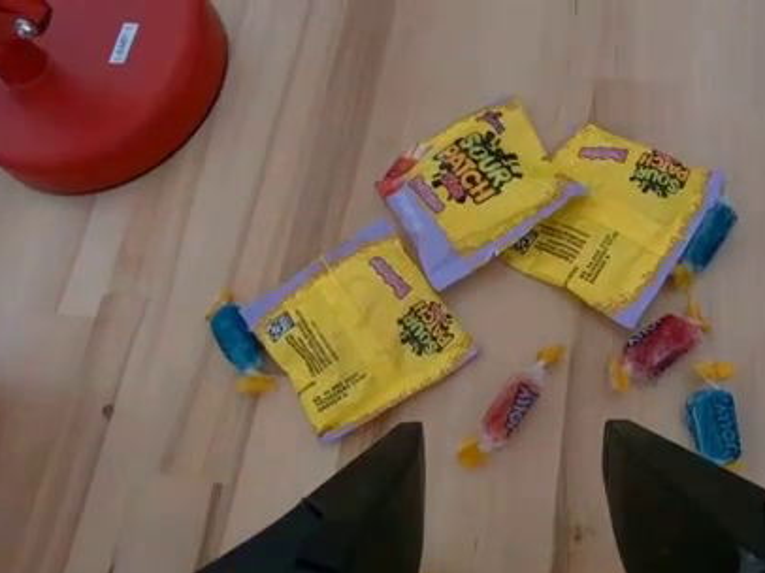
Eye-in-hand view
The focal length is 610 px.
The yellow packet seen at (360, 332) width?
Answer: roughly 7.2 cm
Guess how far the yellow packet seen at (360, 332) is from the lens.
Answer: It's roughly 26.3 cm from the lens.
